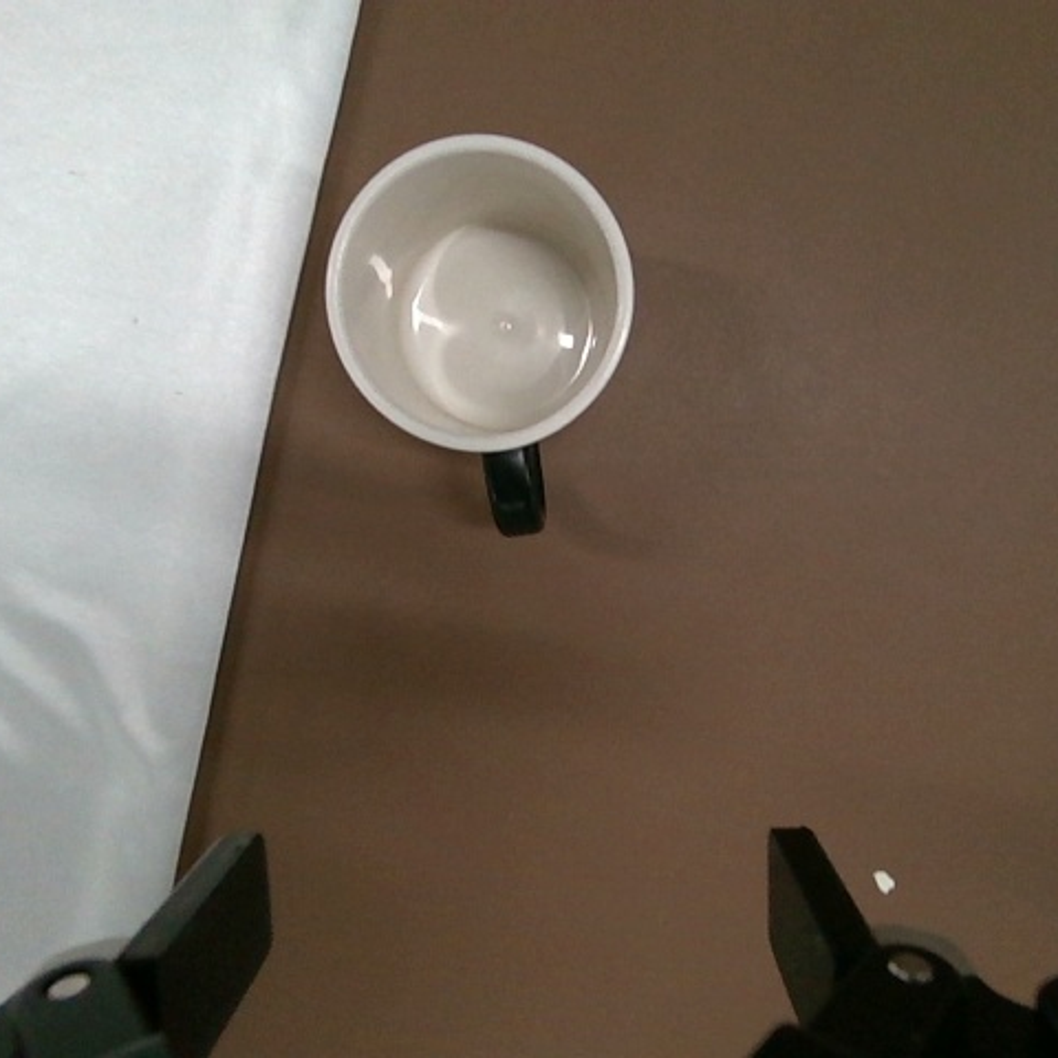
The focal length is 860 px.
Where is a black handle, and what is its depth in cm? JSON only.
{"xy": [510, 472], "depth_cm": 29.6}
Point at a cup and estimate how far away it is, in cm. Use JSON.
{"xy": [479, 276], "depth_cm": 34.2}
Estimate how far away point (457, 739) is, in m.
0.368
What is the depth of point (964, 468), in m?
0.348
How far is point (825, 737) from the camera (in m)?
0.364
